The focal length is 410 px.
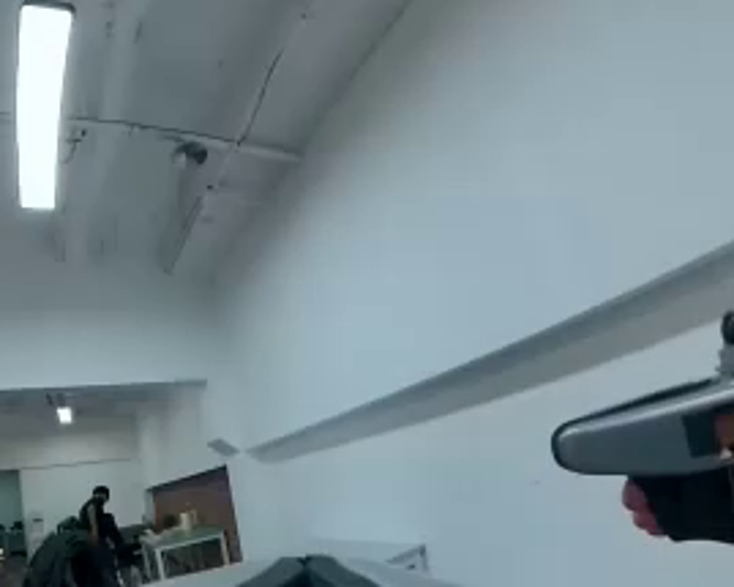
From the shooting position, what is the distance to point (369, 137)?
2.088 meters

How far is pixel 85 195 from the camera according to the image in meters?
2.412

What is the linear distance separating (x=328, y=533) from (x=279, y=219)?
209.5 centimetres

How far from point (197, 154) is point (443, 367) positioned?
161.6cm

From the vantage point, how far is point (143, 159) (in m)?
2.436

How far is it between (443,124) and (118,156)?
1972 millimetres

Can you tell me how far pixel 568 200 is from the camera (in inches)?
52.34

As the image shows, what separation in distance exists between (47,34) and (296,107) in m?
1.350

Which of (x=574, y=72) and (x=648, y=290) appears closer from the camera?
(x=648, y=290)

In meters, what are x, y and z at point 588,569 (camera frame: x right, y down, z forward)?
(0.830, 0.944, 1.207)

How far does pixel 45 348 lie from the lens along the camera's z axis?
2.493 m

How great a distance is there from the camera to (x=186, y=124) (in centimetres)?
231.6

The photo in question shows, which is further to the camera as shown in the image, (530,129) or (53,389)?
(53,389)

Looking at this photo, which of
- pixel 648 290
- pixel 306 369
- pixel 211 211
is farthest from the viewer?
pixel 211 211

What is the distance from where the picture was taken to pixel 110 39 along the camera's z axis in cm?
168.0

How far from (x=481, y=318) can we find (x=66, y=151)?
2402 millimetres

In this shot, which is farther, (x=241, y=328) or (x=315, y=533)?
(x=241, y=328)

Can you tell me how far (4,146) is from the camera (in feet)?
6.434

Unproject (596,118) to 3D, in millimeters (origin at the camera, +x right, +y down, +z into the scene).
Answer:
(747, -579, 1265)

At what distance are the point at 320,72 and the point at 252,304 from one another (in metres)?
1.640

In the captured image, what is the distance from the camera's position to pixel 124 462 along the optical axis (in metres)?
4.561

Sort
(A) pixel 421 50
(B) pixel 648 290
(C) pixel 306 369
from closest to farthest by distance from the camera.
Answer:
(B) pixel 648 290 < (A) pixel 421 50 < (C) pixel 306 369

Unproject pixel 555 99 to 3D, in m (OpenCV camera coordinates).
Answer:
(0.659, -0.682, 1.372)
